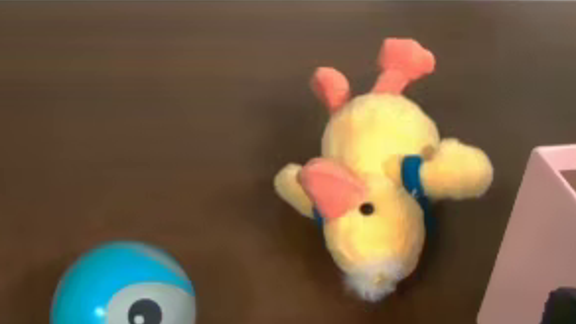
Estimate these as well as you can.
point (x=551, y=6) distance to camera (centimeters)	64
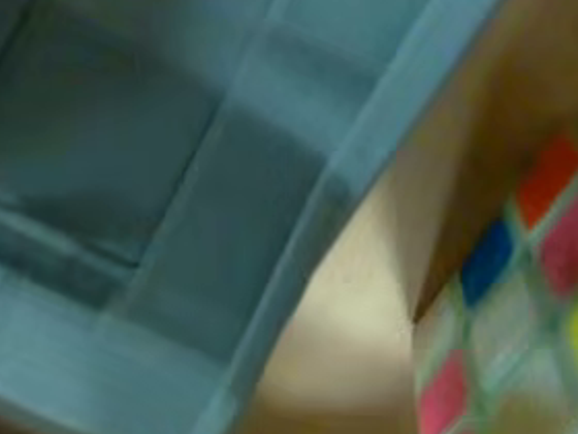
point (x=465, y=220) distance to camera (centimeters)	13
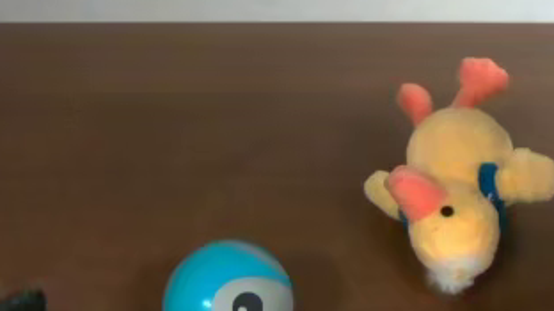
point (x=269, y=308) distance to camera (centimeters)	25
